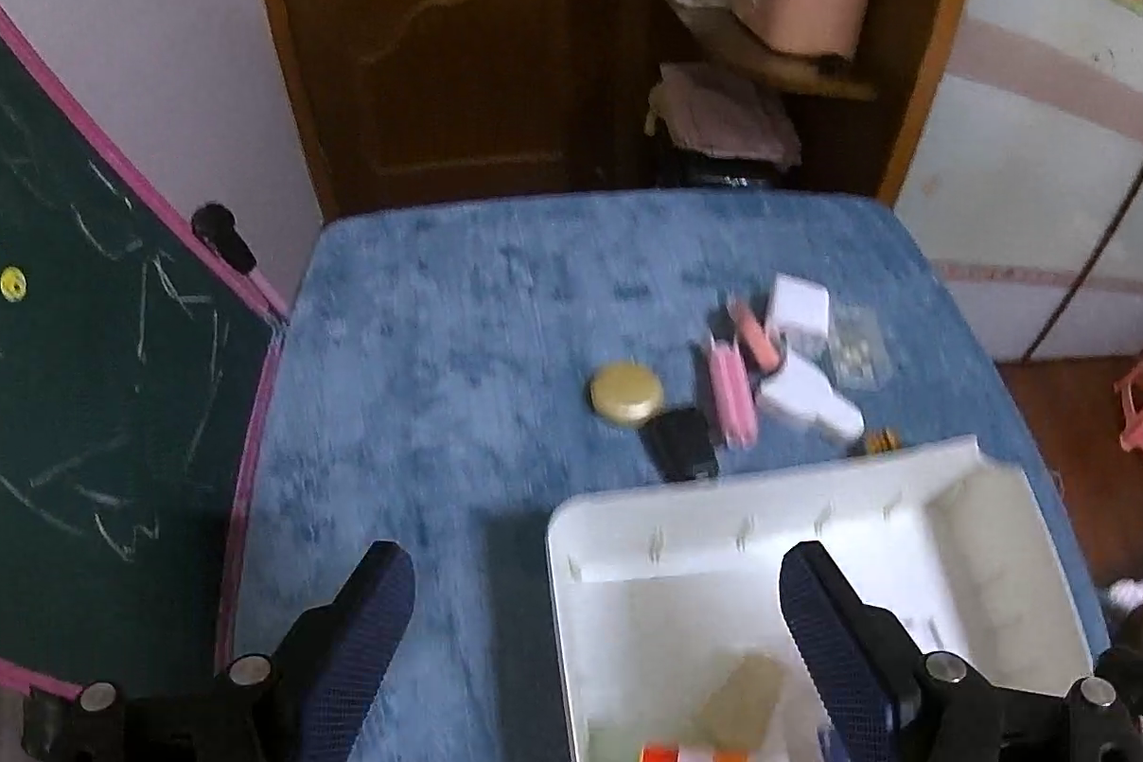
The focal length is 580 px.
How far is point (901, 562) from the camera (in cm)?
35.4
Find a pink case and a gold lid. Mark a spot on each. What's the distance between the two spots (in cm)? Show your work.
Pink case: at (729, 377), depth ~ 42.3 cm
Gold lid: at (624, 390), depth ~ 42.4 cm
Gap across the image ~ 7.9 cm
Depth gap = 42.4 - 42.3 = 0.1 cm
Straight-line distance = sqrt(gap across the image**2 + depth gap**2) = sqrt(7.9**2 + 0.1**2) = 7.9 cm
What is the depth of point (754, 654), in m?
0.300
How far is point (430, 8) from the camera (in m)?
1.072
